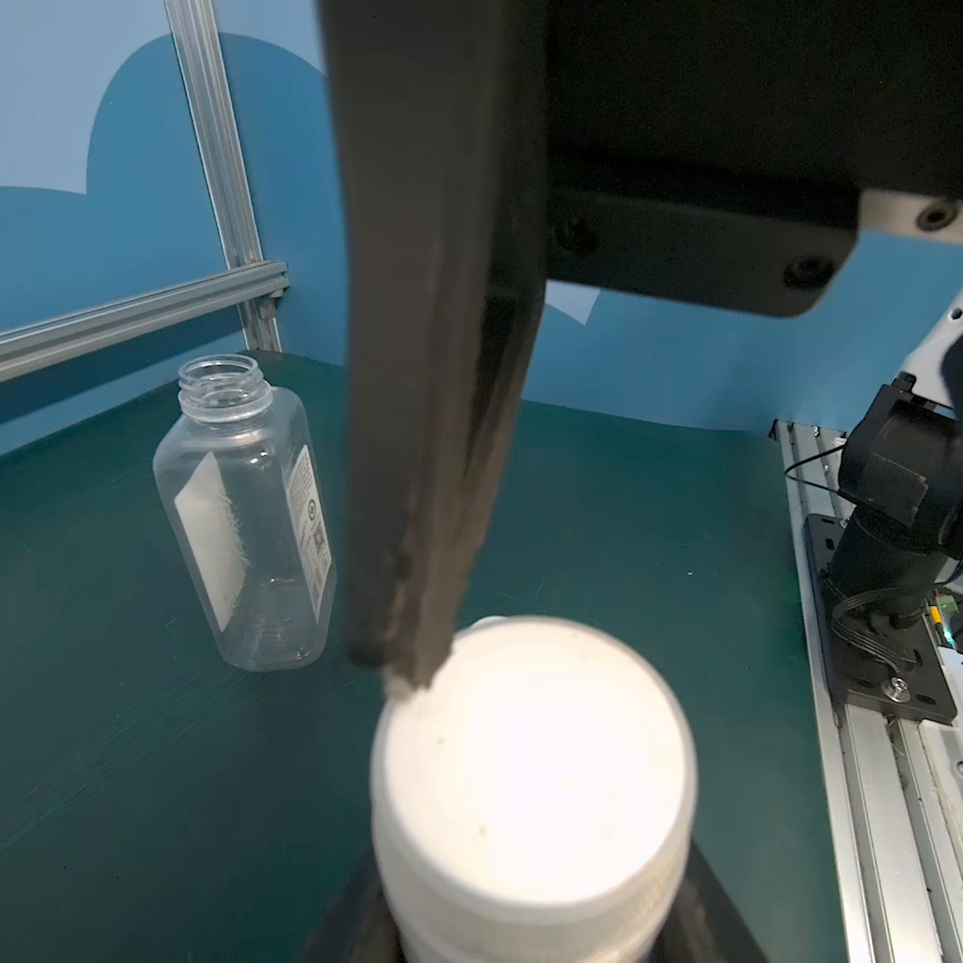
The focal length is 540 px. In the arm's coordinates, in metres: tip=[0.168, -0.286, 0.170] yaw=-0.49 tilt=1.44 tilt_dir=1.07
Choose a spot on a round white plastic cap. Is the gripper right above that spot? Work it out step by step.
Round white plastic cap: at (529, 783)
Where the gripper would land: (539, 831)
Error right in the image ≈ -0.003 m
Error up in the image ≈ -0.014 m (as if seen from straight overhead; perspective puts the point's pixel above the landing spot)
Image right, in the arm's axes = (cos(yaw), sin(yaw)) = (cos(-0.49), sin(-0.49)) = (0.882, -0.471)
Image up, in the arm's axes = (-sin(yaw), cos(yaw)) = (0.471, 0.882)
Move = error right × image right + error up × image up = -0.003 × (0.882, -0.471) + (-0.014) × (0.471, 0.882) = (-0.009, -0.011) m
New position = tip + move = (0.168, -0.286) + (-0.009, -0.011) = (0.159, -0.297) m
Distance to move = √((-0.009)² + (-0.011)²) = 0.014 m
Lined up (within 0.02 m)? 0.014 < 0.02, so yes
